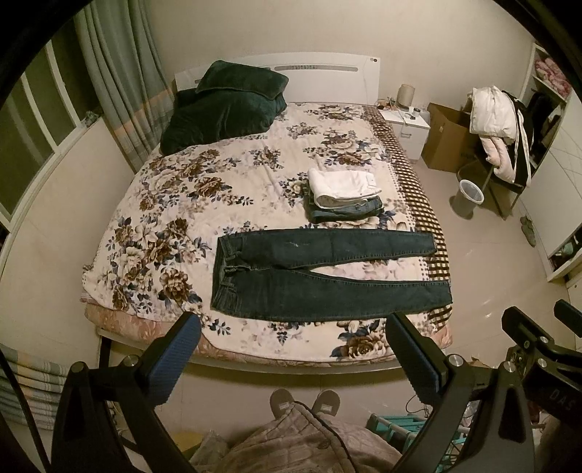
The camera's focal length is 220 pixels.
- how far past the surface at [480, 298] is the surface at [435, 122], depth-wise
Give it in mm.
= 417
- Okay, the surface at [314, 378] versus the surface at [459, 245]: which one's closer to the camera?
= surface at [314, 378]
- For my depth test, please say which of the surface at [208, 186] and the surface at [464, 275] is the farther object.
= surface at [464, 275]
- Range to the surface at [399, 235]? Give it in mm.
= 837
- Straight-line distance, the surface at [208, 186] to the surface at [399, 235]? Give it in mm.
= 930
